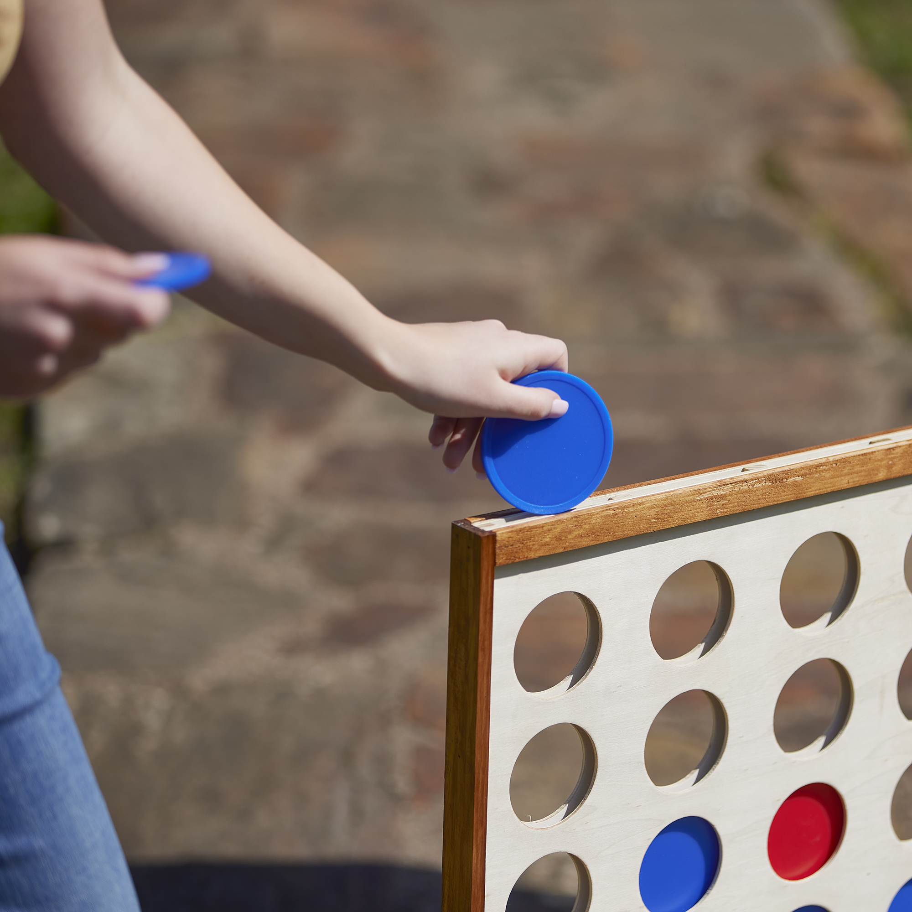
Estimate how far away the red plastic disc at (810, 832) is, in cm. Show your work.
Edges: (806, 785), (805, 877)
Actual span ≈ 6.1 cm
Span in the image = √((806 − 805)² + (877 − 785)²) = 92 px
Focal length ≈ 2800 px
Depth = focal length × actual span / span in the image = 2800 × 6.1 / 92 = 185.7 cm
